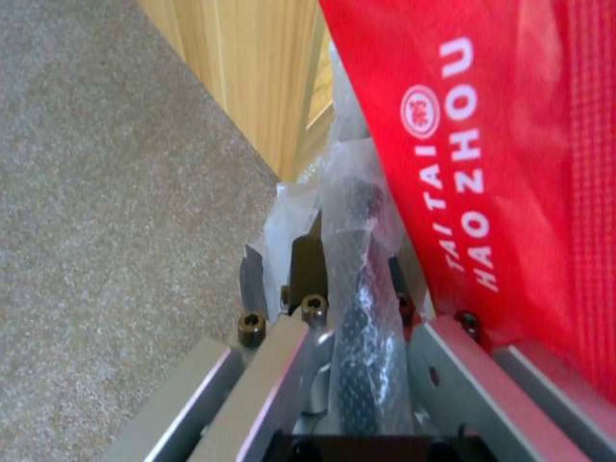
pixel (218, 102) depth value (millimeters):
423
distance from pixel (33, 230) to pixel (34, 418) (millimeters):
148
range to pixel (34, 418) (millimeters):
295
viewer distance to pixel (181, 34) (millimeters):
402
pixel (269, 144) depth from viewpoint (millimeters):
381
